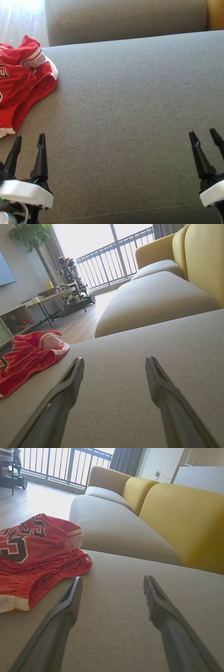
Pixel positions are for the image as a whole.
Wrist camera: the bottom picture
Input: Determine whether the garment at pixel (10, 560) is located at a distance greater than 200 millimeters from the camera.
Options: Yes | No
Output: Yes
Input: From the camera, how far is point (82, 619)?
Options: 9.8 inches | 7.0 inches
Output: 9.8 inches
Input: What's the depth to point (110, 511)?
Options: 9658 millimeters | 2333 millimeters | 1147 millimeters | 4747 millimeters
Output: 1147 millimeters
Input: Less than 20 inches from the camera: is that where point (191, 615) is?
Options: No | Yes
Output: Yes
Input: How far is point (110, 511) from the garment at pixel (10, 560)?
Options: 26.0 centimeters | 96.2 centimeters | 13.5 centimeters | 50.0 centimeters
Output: 96.2 centimeters
